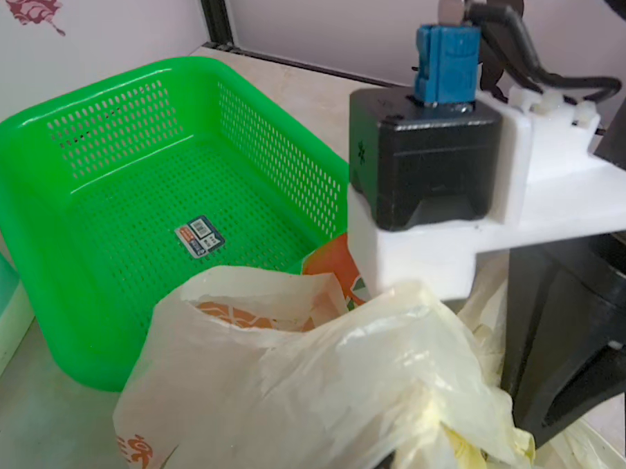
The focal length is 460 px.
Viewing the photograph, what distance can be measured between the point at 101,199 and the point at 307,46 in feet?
1.427

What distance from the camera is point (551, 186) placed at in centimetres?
11.8

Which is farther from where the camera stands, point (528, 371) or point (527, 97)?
point (528, 371)

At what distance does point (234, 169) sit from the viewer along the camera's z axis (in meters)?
0.611

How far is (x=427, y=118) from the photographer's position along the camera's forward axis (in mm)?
99

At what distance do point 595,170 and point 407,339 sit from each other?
0.246ft

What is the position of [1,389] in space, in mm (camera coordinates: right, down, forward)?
(-255, 120, 456)

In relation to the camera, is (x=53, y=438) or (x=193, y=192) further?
(x=193, y=192)

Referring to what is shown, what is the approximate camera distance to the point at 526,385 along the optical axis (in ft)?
0.546

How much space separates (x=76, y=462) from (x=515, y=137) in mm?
422

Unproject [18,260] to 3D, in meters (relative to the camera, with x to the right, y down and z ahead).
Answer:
(-0.227, 0.017, 0.419)

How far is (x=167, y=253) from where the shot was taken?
532 mm

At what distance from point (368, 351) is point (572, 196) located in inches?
2.67

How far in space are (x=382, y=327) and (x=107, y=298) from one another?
449 mm

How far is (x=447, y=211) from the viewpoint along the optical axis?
107 mm

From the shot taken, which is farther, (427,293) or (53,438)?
(53,438)

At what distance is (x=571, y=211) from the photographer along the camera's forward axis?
0.365 ft

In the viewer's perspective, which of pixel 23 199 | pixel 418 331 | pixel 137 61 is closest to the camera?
pixel 418 331

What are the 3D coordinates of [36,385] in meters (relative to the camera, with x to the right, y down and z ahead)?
(-0.228, 0.117, 0.455)

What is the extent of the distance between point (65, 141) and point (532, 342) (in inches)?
22.35

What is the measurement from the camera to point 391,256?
0.110 meters

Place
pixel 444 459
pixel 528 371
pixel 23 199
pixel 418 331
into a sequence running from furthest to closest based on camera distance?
pixel 23 199 > pixel 528 371 > pixel 418 331 > pixel 444 459

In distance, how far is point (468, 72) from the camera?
0.334ft
